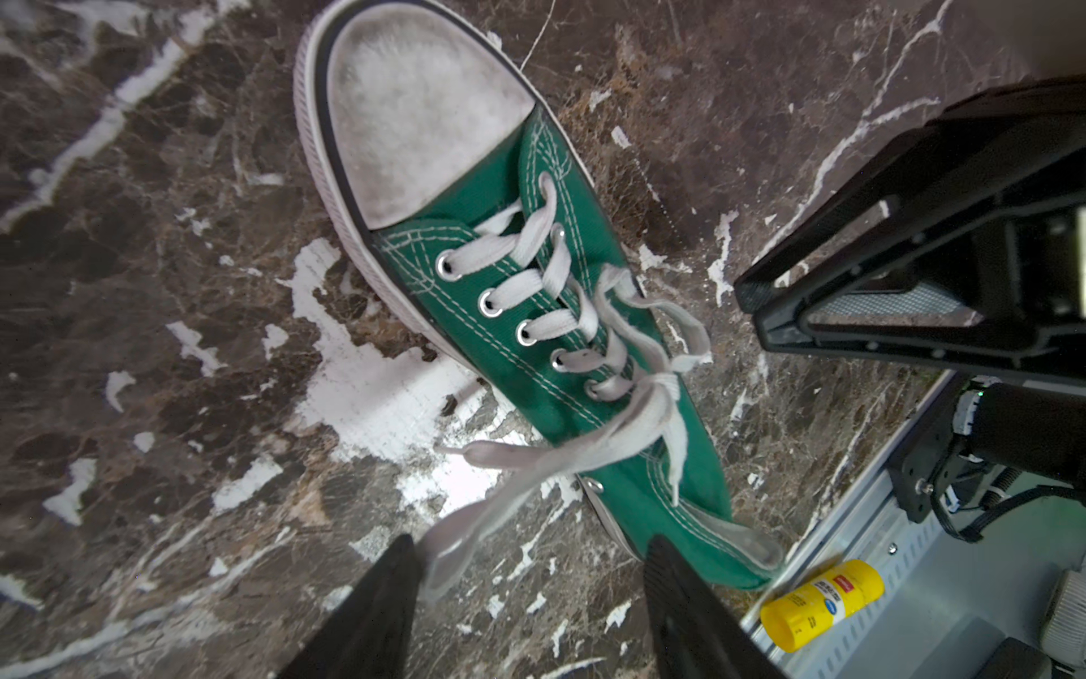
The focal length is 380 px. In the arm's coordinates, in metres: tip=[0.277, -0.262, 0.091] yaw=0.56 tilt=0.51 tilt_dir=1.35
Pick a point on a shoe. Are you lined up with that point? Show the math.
Shoe: pixel (450, 175)
Where the gripper would land: (455, 440)
Gap right in the image ≈ -0.008 m
Gap up in the image ≈ 0.095 m
Image right, in the arm's axes = (cos(yaw), sin(yaw)) = (cos(0.56), sin(0.56)) = (0.847, 0.531)
Image up, in the arm's axes = (-sin(yaw), cos(yaw)) = (-0.531, 0.847)
Move = gap right × image right + gap up × image up = -0.008 × (0.847, 0.531) + 0.095 × (-0.531, 0.847) = (-0.057, 0.076) m
New position = tip + move = (0.277, -0.262) + (-0.057, 0.076) = (0.220, -0.186) m
Distance to move = √((-0.057)² + 0.076²) = 0.095 m
Lined up (within 0.02 m)? 0.095 ≥ 0.02, so no
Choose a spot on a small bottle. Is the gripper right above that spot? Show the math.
Small bottle: pixel (846, 588)
Where the gripper would land: (455, 440)
Gap right in the image ≈ 0.273 m
Gap up in the image ≈ -0.136 m
Image right, in the arm's axes = (cos(yaw), sin(yaw)) = (cos(0.56), sin(0.56)) = (0.847, 0.531)
Image up, in the arm's axes = (-sin(yaw), cos(yaw)) = (-0.531, 0.847)
Move = gap right × image right + gap up × image up = 0.273 × (0.847, 0.531) + (-0.136) × (-0.531, 0.847) = (0.303, 0.030) m
New position = tip + move = (0.277, -0.262) + (0.303, 0.030) = (0.580, -0.232) m
Distance to move = √(0.303² + 0.030²) = 0.304 m
Lined up (within 0.02 m)? 0.304 ≥ 0.02, so no
